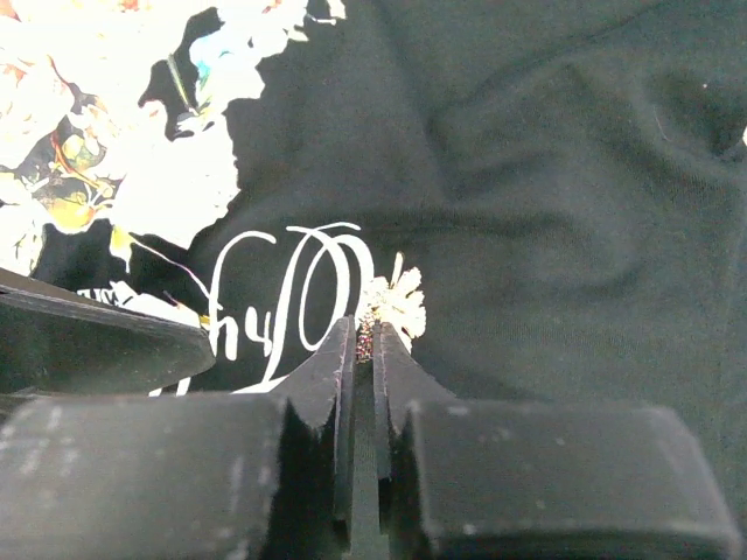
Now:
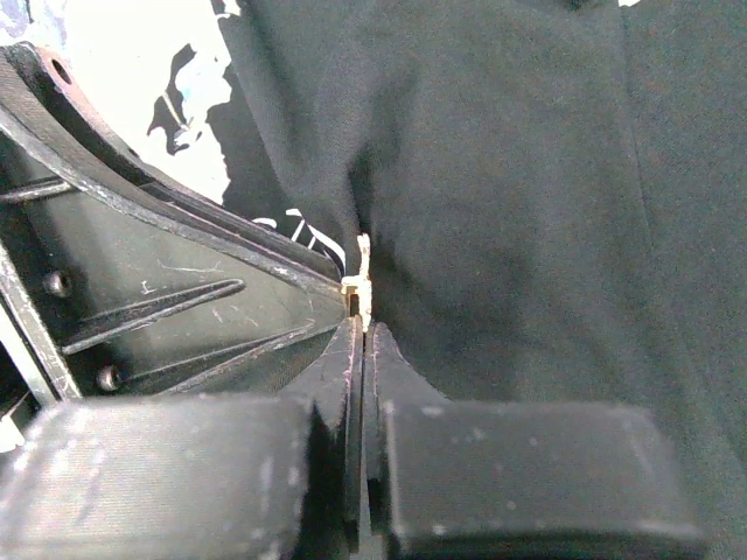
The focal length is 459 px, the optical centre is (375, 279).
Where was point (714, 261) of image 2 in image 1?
out of view
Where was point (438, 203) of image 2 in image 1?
[545, 296]
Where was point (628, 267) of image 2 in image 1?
[694, 388]
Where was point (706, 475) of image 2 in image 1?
on the gripper
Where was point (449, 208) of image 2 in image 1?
[555, 303]
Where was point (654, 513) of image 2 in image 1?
on the gripper
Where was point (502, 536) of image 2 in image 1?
on the gripper
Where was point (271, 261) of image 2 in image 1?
moved
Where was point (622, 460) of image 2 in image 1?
on the gripper
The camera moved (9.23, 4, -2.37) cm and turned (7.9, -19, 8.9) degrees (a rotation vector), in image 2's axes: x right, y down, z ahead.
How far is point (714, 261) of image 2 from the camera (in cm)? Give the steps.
Same point in image 1: out of view, so can't triangulate
Depth ≈ 12.8 cm
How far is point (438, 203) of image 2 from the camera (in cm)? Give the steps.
Same point in image 1: (545, 296)
Lens distortion: small
Without the rotation = (545, 296) rotated by (-7.9, 19, -8.9) degrees = (761, 325)
Shift in x = 761 − 438 = 323 px
Pixels from centre = 761 − 375 = 386 px
Depth = (focal length × move right − pixels from centre × move ahead) ÷ shift = (459 × 9.23 − 386 × (-2.37)) ÷ 323 = (4236.57 − (-914.82)) ÷ 323 = 5151.39 ÷ 323 = 15.9 cm
